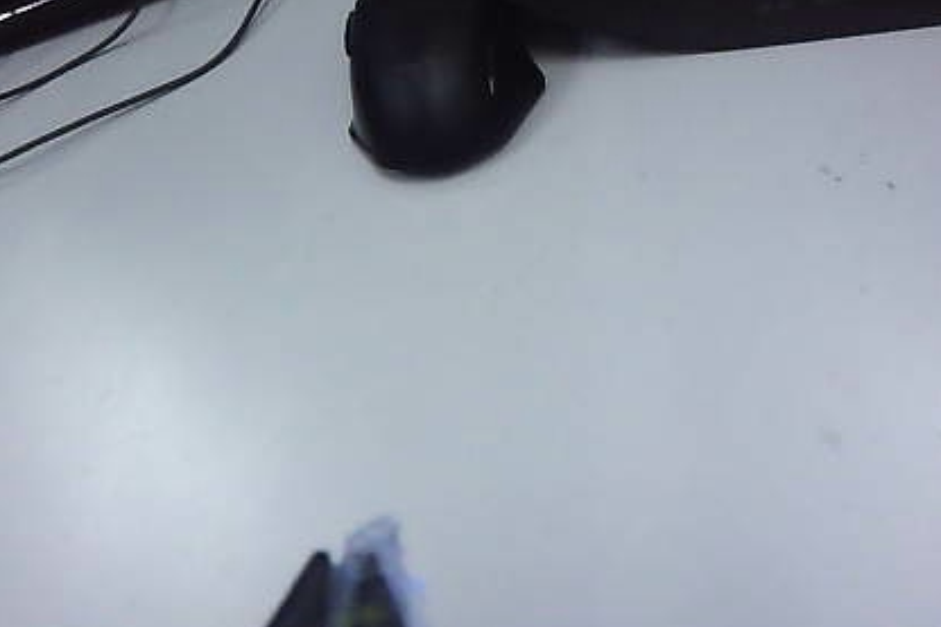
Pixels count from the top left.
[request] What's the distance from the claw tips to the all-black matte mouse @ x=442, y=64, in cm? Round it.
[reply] About 24 centimeters.
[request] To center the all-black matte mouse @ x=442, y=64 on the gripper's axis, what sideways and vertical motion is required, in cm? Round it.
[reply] Right by 1 centimeter, down by 6 centimeters.
